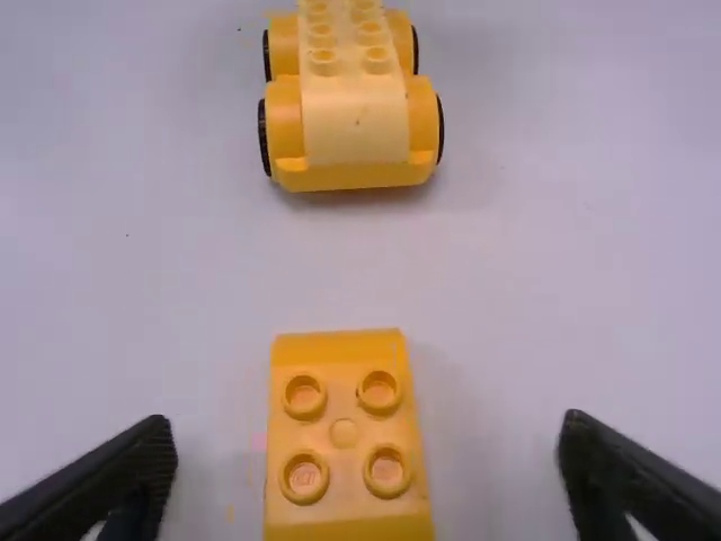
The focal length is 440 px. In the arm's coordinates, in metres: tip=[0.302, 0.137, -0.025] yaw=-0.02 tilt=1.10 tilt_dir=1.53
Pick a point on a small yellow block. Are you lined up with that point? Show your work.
Small yellow block: at (344, 452)
Going straight down, the gripper lands at: (365, 437)
Gap right in the image ≈ -0.005 m
Gap up in the image ≈ -0.005 m
Image right, in the arm's axes = (cos(yaw), sin(yaw)) = (cos(-0.02), sin(-0.02)) = (1.000, -0.020)
Image up, in the arm's axes = (-sin(yaw), cos(yaw)) = (0.020, 1.000)
Move = gap right × image right + gap up × image up = -0.005 × (1.000, -0.020) + (-0.005) × (0.020, 1.000) = (-0.005, -0.005) m
New position = tip + move = (0.302, 0.137) + (-0.005, -0.005) = (0.297, 0.132) m
Distance to move = √((-0.005)² + (-0.005)²) = 0.007 m
Lined up (within 0.02 m)? 0.007 < 0.02, so yes
